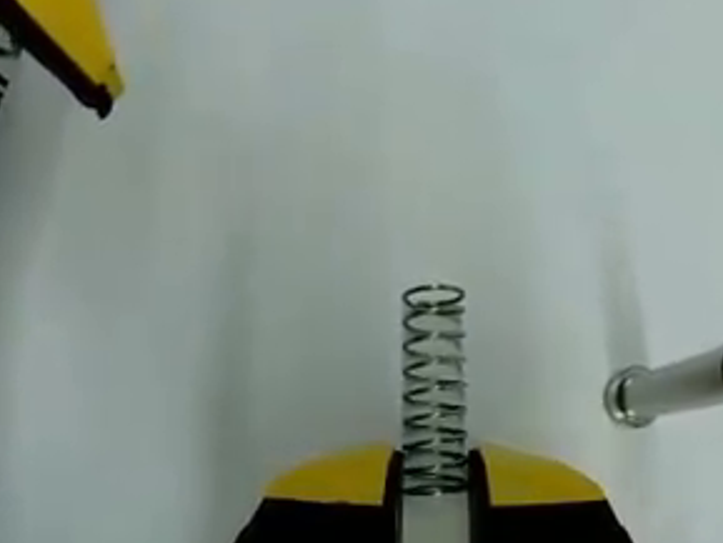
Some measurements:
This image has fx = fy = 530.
camera to the metal pin at (691, 379) distance pls
Tell me briefly. -> About 3.3 inches from the camera.
Not the pixel distance, the real one: how far is the spot at pixel (439, 506) from the white worktop at (596, 6)? Tell me briefly. -> Somewhere around 7.0 inches.
How far do you reckon the spot at pixel (464, 286) is from the spot at pixel (659, 499)? Tell me briefly. -> 3.1 inches
What distance is there between the spot at pixel (656, 529) and the metal pin at (691, 379)? Tell me briefly. -> About 2.2 inches, straight-line.
Check which of the white worktop at (596, 6) and the spot at pixel (33, 406) is farther from the camera. Tell me briefly. -> the white worktop at (596, 6)
What's the camera's distance to the spot at pixel (659, 499)? Tell me briefly. -> It's 4.5 inches away.
How far away from the viewer does the spot at pixel (439, 506) sit? Tell me briefly. -> Close to 4.8 inches.
please estimate depth for the spot at pixel (171, 46)
Tell me briefly. -> Depth: 6.8 inches.
